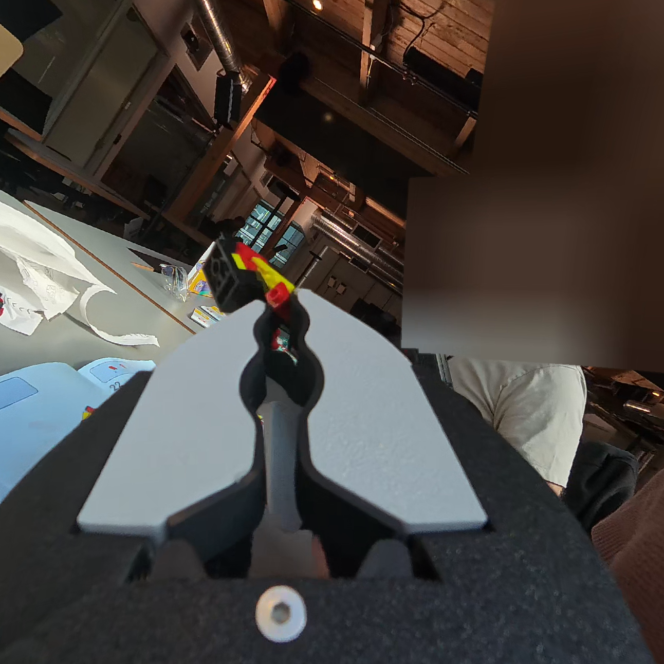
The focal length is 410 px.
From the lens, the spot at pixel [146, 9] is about 445.8 cm away.
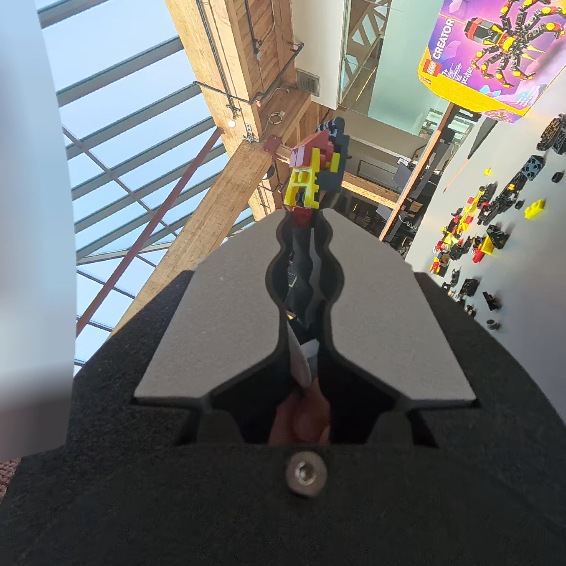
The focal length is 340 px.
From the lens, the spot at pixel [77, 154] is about 486.5 cm away.
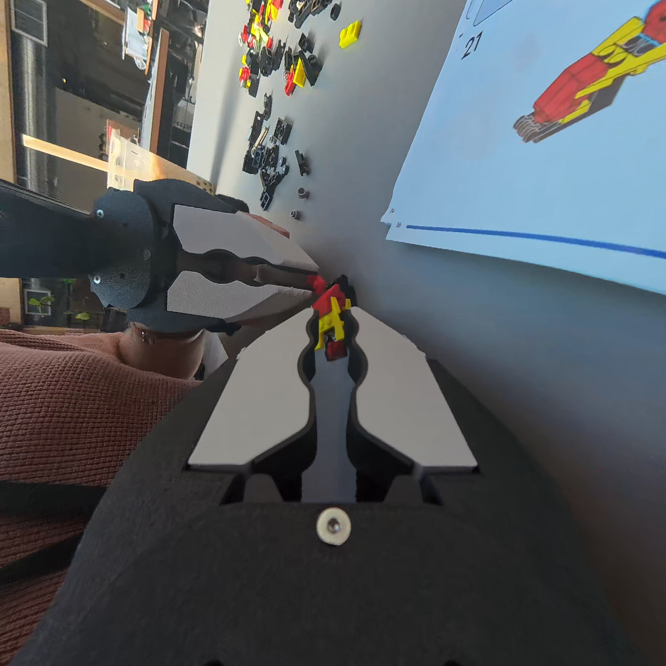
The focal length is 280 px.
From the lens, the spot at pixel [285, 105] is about 24.7 cm away.
